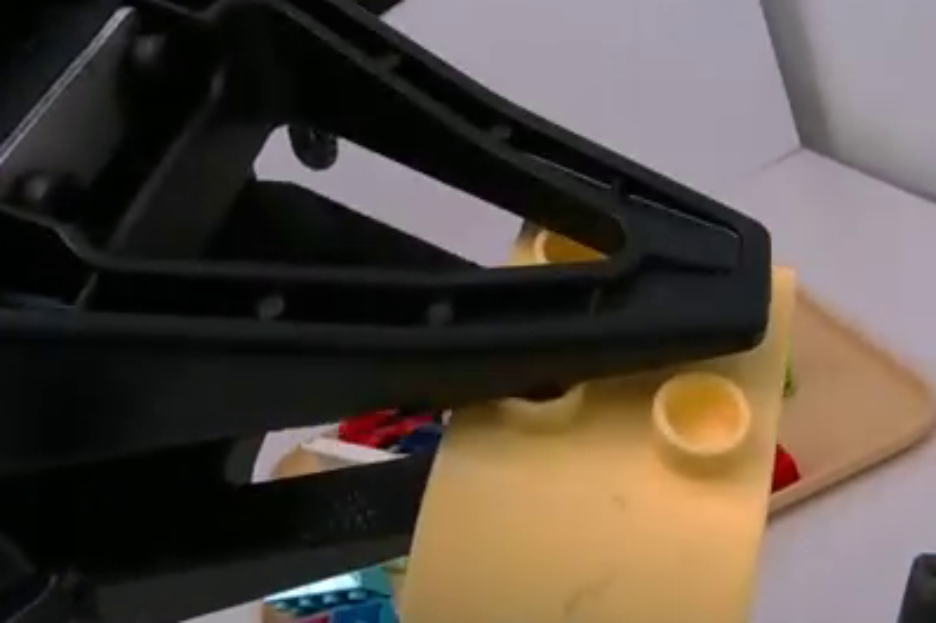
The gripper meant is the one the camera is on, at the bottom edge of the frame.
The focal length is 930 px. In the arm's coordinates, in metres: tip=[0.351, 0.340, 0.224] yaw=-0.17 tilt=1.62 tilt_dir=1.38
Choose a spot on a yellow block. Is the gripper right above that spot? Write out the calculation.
Yellow block: pixel (603, 537)
Where the gripper would land: (498, 614)
Gap right in the image ≈ 0.014 m
Gap up in the image ≈ -0.004 m
Image right, in the arm's axes = (cos(yaw), sin(yaw)) = (cos(-0.17), sin(-0.17)) = (0.986, -0.169)
Image up, in the arm's axes = (-sin(yaw), cos(yaw)) = (0.169, 0.986)
Move = gap right * image right + gap up * image up = 0.014 * (0.986, -0.169) + (-0.004) * (0.169, 0.986) = (0.013, -0.006) m
Goal = tip + move = (0.351, 0.340) + (0.013, -0.006) = (0.364, 0.334) m
Length of the move = sqrt(0.013^2 + (-0.006)^2) = 0.014 m
Lined up (within 0.02 m)? 0.014 < 0.02, so yes
